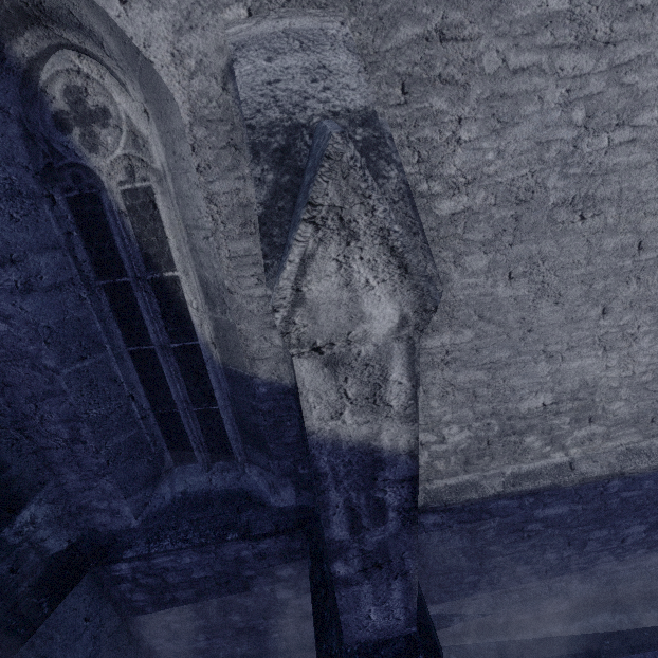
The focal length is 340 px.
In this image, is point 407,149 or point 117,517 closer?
point 407,149

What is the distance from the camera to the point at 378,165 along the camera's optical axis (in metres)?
1.40

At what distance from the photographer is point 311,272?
45.2 inches

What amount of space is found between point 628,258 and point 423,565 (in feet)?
11.3

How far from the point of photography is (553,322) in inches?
107

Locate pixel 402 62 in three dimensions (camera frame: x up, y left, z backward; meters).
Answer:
(1.52, -0.42, -1.94)

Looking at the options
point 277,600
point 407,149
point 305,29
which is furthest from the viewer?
point 277,600

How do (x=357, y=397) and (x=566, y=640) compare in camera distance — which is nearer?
(x=357, y=397)

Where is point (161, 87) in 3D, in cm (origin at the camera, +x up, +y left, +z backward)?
(136, 95, -191)

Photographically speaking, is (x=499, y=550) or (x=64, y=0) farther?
(x=499, y=550)

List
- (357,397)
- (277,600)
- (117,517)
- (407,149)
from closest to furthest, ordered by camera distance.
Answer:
1. (357,397)
2. (407,149)
3. (117,517)
4. (277,600)

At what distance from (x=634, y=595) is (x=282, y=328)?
5.87 m

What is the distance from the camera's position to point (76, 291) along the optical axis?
2.48m

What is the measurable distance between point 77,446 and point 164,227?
1962 millimetres

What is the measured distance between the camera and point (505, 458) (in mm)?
3300

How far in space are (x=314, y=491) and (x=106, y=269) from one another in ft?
8.60

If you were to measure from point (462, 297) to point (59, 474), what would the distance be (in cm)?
365

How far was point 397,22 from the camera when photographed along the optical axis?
6.12ft

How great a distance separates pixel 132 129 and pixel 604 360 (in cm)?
402

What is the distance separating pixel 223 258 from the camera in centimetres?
229

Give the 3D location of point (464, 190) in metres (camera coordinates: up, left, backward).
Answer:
(0.91, -0.90, -2.26)

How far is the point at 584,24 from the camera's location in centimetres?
195

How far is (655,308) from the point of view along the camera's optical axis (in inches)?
109
